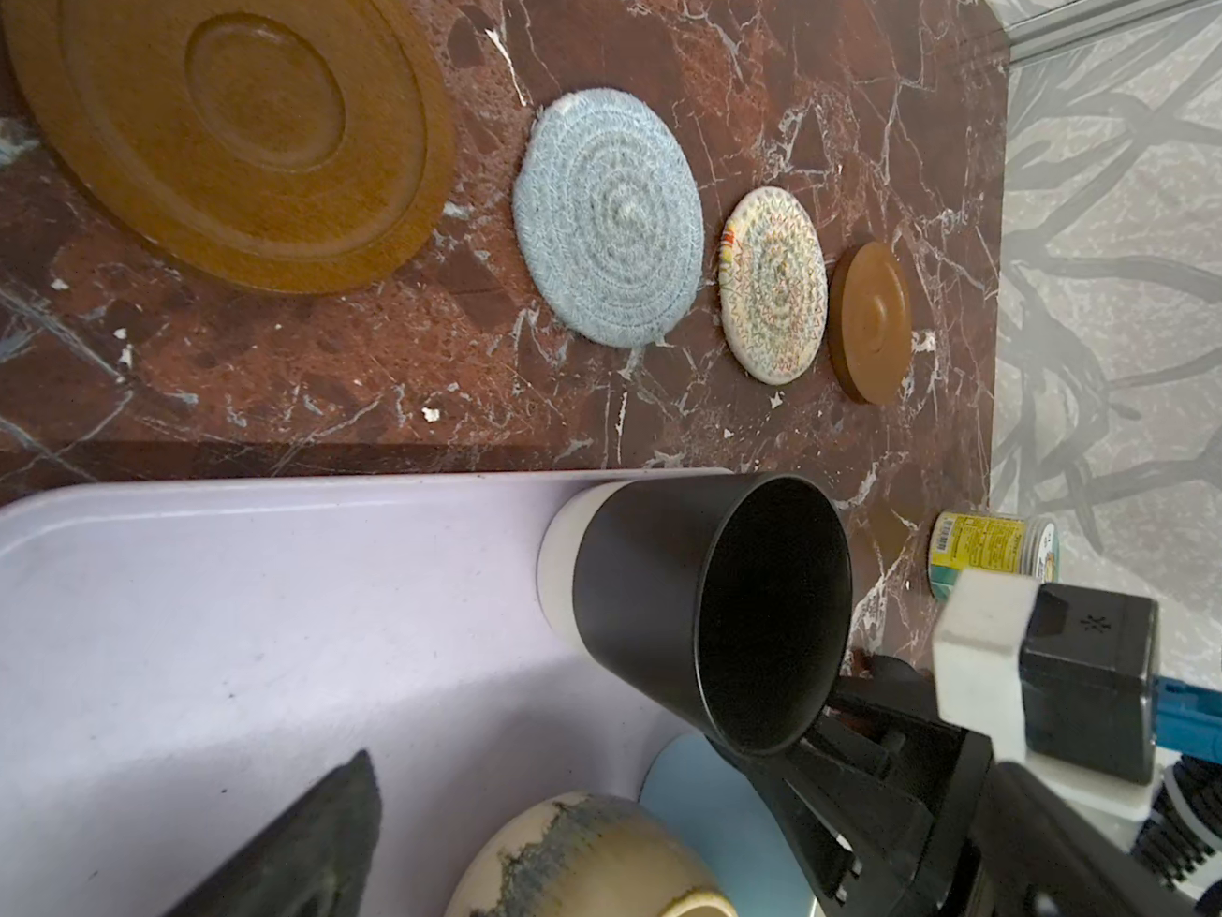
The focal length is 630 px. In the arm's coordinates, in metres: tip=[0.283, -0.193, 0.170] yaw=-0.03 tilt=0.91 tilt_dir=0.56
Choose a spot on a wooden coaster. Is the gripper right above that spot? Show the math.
Wooden coaster: pixel (221, 52)
Going straight down, the gripper lands at: (308, 605)
Error right in the picture ≈ -0.024 m
Error up in the picture ≈ 0.151 m
Picture right, in the arm's axes = (cos(yaw), sin(yaw)) = (cos(-0.03), sin(-0.03)) = (1.000, -0.030)
Picture up, in the arm's axes = (-sin(yaw), cos(yaw)) = (0.030, 1.000)
Move = error right * picture right + error up * picture up = -0.024 * (1.000, -0.030) + 0.151 * (0.030, 1.000) = (-0.019, 0.152) m
Target = tip + move = (0.283, -0.193) + (-0.019, 0.152) = (0.264, -0.041) m
Distance to move = sqrt((-0.019)^2 + 0.152^2) = 0.153 m
Lined up (within 0.02 m)? 0.153 >= 0.02, so no
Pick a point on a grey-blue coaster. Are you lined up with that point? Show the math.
Grey-blue coaster: pixel (608, 209)
Going straight down, the gripper lands at: (308, 605)
Error right in the picture ≈ 0.118 m
Error up in the picture ≈ 0.144 m
Picture right, in the arm's axes = (cos(yaw), sin(yaw)) = (cos(-0.03), sin(-0.03)) = (1.000, -0.030)
Picture up, in the arm's axes = (-sin(yaw), cos(yaw)) = (0.030, 1.000)
Move = error right * picture right + error up * picture up = 0.118 * (1.000, -0.030) + 0.144 * (0.030, 1.000) = (0.122, 0.140) m
Target = tip + move = (0.283, -0.193) + (0.122, 0.140) = (0.405, -0.053) m
Distance to move = sqrt(0.122^2 + 0.140^2) = 0.186 m
Lined up (within 0.02 m)? 0.186 >= 0.02, so no
